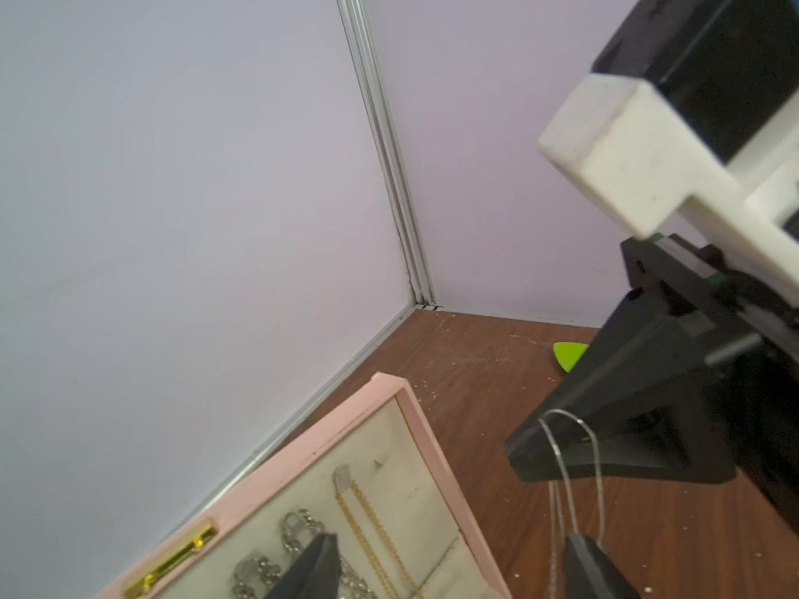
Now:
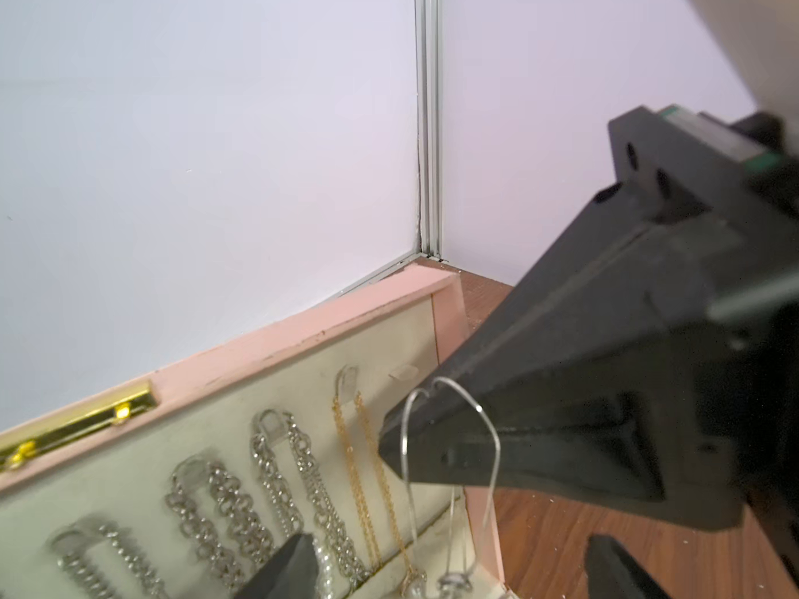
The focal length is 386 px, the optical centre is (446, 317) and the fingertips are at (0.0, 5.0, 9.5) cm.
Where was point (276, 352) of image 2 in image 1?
[289, 473]
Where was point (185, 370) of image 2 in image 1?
[229, 502]
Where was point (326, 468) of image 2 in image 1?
[345, 540]
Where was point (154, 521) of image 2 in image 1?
out of view
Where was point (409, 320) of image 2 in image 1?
[382, 418]
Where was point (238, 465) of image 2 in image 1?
[276, 556]
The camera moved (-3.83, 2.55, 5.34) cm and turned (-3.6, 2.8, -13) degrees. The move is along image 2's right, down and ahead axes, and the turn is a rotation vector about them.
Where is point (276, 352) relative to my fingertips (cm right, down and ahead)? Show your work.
Same point in image 1: (289, 473)
Lens distortion: small, but non-square pixels can throw off triangulation
Depth ≈ 11.8 cm
Right of the camera = (x − centre x) × depth / focal length = (276 − 446) × 11.8 / 386 = -5.2 cm
Down from the camera = (y − centre y) × depth / focal length = (352 − 317) × 11.8 / 386 = 1.1 cm
Offset = (right, down, depth) − fingertips = (-5.2, 1.1, 11.8) − (0.0, 5.0, 9.5) = (-5.2, -3.9, 2.3) cm
If I closed now, would that point be between the fingertips? no
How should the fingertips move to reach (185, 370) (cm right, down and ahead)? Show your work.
Same point in image 1: (229, 502)
Lens distortion: small, but non-square pixels can throw off triangulation
Depth ≈ 11.3 cm
Right of the camera ≈ -7.6 cm
Down from the camera ≈ 1.4 cm
Offset = (right, down, depth) − fingertips = (-7.6, 1.4, 11.3) − (0.0, 5.0, 9.5) = (-7.6, -3.6, 1.8) cm
If I closed now, would that point be between the fingertips? no
